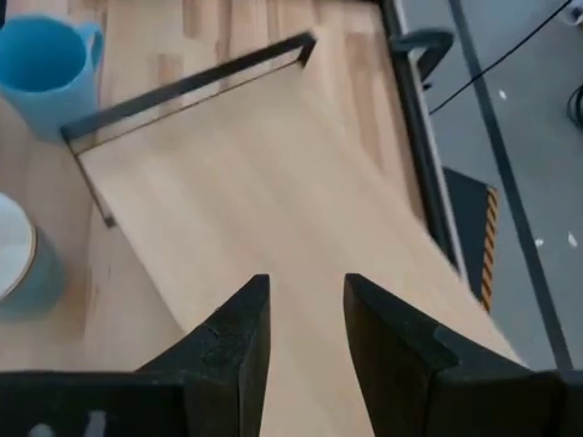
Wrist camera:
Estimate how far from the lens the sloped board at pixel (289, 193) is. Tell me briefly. Maybe 302 millimeters.
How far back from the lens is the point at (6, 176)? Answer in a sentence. I'd estimate 390 millimeters.
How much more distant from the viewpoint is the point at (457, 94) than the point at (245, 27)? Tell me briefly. Looks like 1273 millimeters.
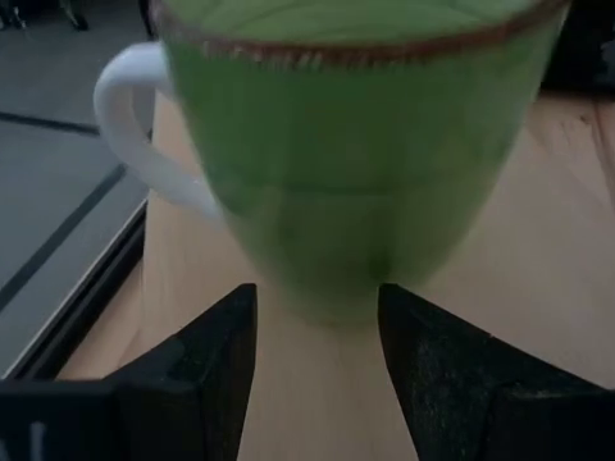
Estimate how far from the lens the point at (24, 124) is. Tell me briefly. Maybe 2041 millimeters.
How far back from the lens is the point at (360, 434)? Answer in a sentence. I'd estimate 111 millimeters.
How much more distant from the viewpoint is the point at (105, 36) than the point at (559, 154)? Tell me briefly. Looks like 2309 millimeters.
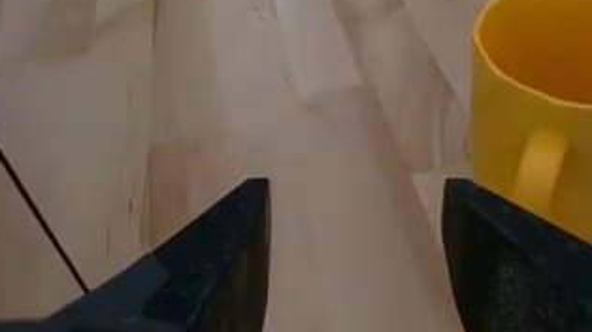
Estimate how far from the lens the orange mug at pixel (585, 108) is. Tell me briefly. Maybe 212 millimeters.
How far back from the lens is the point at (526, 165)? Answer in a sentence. I'd estimate 218 millimeters.
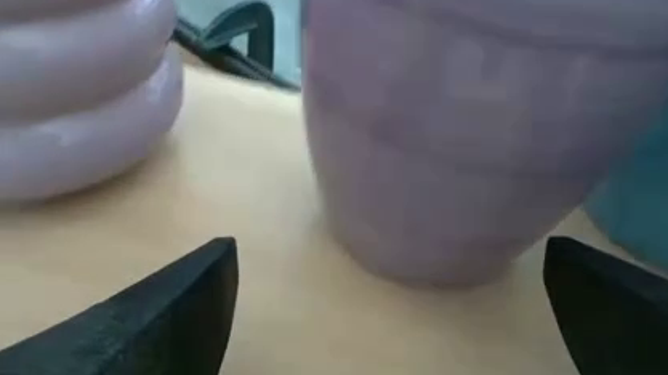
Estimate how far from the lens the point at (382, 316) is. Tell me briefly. Maybe 136 millimeters.
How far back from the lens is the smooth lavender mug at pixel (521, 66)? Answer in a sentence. I'd estimate 88 millimeters.
